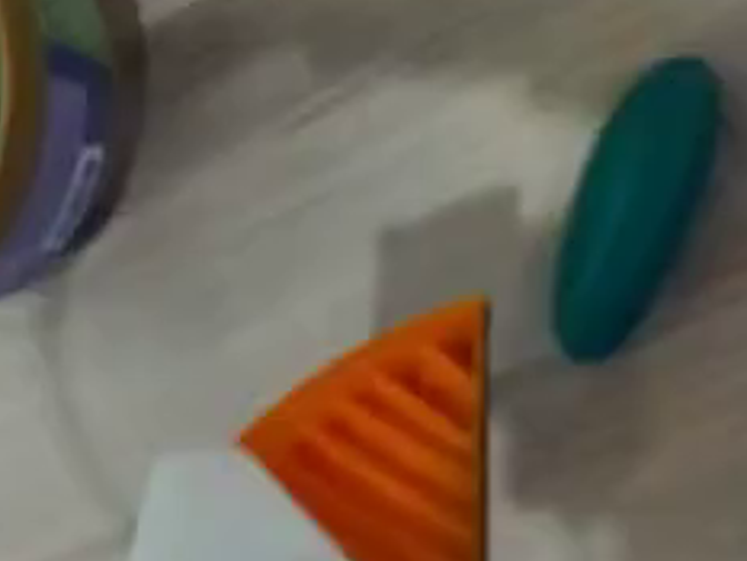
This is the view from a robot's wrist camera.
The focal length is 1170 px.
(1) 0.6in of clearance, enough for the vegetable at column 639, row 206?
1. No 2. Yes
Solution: 1.
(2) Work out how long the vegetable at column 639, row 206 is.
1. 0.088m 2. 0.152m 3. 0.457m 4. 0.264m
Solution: 1.
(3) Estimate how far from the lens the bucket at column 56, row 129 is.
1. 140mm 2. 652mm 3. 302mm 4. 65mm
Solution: 3.
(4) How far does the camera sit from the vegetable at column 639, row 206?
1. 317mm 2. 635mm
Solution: 1.
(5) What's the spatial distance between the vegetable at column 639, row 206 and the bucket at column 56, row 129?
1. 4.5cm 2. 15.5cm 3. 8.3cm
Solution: 2.
